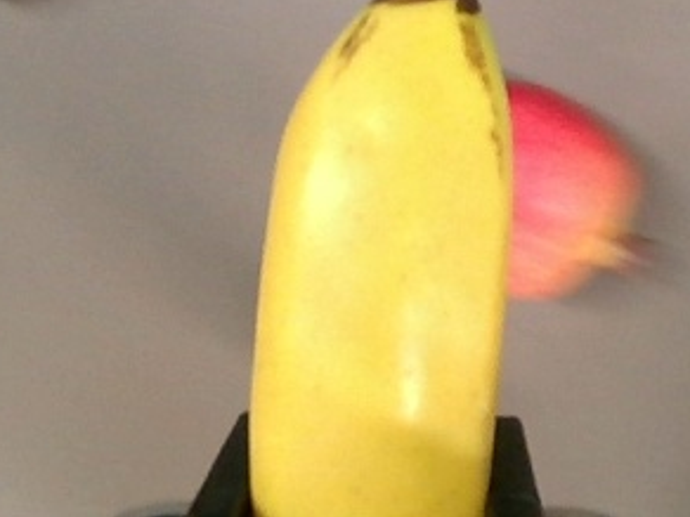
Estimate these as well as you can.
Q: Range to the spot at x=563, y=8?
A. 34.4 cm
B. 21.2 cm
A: A. 34.4 cm
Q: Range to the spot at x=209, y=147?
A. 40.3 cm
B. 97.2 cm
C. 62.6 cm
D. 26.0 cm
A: A. 40.3 cm
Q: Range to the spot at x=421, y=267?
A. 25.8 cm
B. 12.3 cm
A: B. 12.3 cm
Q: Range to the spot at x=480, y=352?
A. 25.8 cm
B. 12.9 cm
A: B. 12.9 cm
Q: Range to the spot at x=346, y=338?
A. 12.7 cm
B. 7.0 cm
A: A. 12.7 cm
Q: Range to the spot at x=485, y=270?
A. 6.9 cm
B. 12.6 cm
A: B. 12.6 cm
